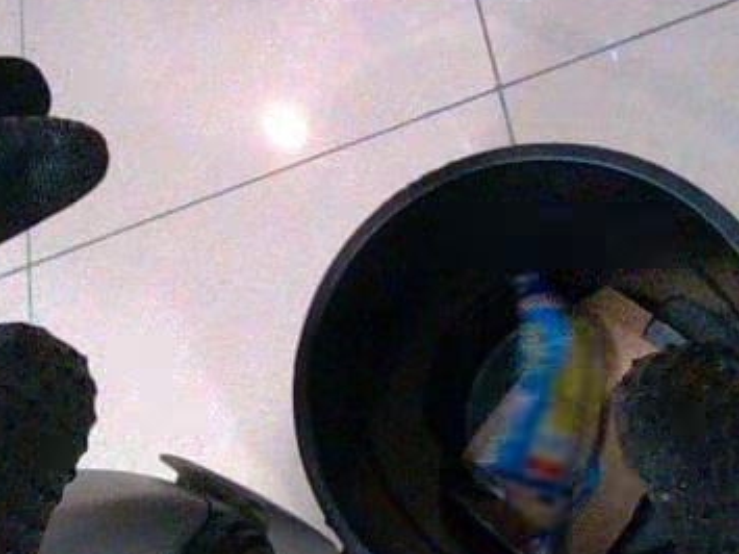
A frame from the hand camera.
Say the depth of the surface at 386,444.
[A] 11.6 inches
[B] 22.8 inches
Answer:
[B]
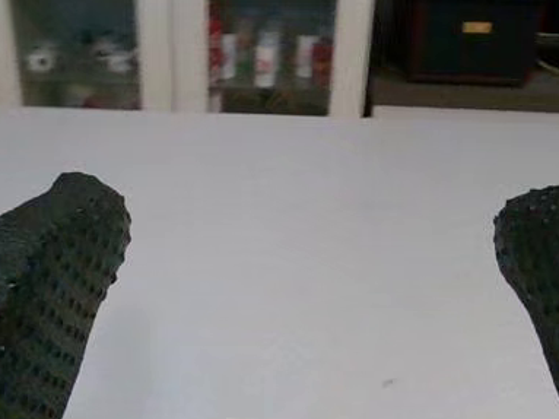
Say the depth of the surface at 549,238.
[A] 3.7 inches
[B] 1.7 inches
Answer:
[A]
